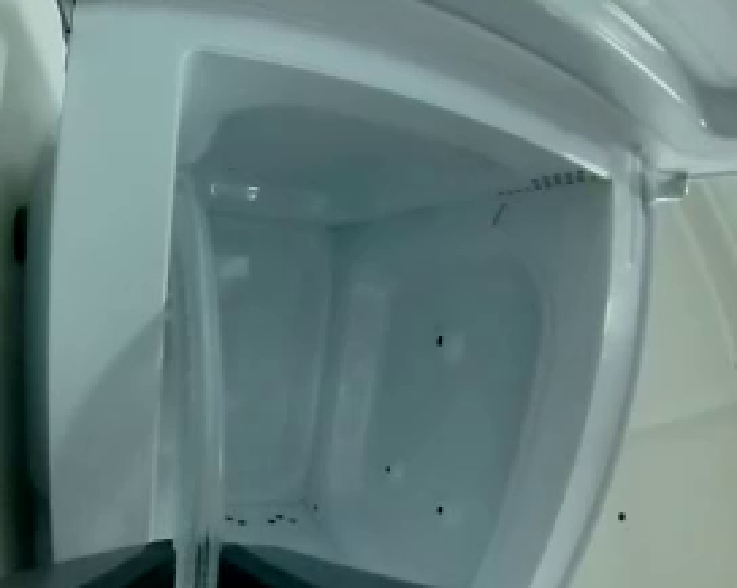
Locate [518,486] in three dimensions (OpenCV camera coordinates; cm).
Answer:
(8.0, 9.3, 20.5)

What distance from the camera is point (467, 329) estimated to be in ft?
0.895

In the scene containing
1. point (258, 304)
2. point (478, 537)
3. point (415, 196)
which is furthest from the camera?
point (258, 304)

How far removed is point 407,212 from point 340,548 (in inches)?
11.42

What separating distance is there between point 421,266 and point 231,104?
20.6 cm

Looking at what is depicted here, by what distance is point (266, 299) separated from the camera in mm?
359

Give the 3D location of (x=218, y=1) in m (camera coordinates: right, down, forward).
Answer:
(-0.029, -0.070, 0.082)

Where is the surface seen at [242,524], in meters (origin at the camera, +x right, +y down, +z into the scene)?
(-0.104, 0.216, 0.336)

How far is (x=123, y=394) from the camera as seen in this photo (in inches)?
3.19

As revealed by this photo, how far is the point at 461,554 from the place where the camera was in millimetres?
234

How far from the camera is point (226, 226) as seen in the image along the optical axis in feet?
1.097

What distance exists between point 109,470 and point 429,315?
0.827 feet

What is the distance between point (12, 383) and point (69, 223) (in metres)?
0.059

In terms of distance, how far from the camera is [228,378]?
0.344 metres

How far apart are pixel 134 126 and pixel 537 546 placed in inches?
9.02

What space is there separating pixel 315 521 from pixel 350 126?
0.351 m

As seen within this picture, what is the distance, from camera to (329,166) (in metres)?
0.222

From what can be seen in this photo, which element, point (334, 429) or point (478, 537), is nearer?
point (478, 537)

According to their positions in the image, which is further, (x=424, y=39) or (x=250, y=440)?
(x=250, y=440)

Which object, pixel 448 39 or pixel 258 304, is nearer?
pixel 448 39

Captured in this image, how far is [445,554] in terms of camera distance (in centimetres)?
24.8

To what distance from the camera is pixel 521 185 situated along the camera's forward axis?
0.693ft

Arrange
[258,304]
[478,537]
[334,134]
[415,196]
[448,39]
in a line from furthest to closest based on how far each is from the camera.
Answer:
[258,304]
[415,196]
[478,537]
[334,134]
[448,39]
